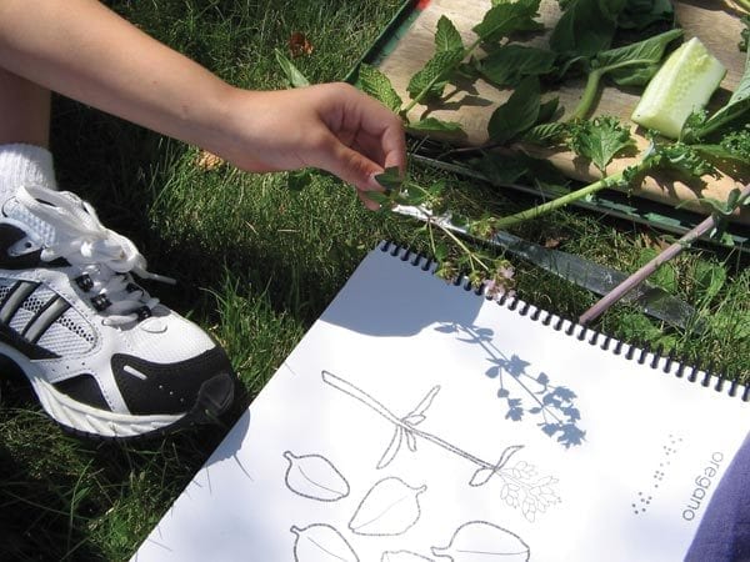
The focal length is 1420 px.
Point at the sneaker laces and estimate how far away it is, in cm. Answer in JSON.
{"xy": [93, 251], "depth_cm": 91.5}
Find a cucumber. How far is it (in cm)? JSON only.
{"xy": [679, 89], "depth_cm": 98.3}
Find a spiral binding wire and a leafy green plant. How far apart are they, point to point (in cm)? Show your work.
Spiral binding wire: at (586, 334), depth: about 88.7 cm
Leafy green plant: at (438, 221), depth: about 94.7 cm
Gap in the image plane: about 11.6 cm
Depth gap = 94.7 - 88.7 = 6.0 cm
Distance = sqrt(gap in the image plane^2 + depth gap^2) = sqrt(11.6^2 + 6.0^2) = 13.1 cm
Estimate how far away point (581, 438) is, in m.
0.848
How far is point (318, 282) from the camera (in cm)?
96.6
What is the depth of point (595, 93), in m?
1.027
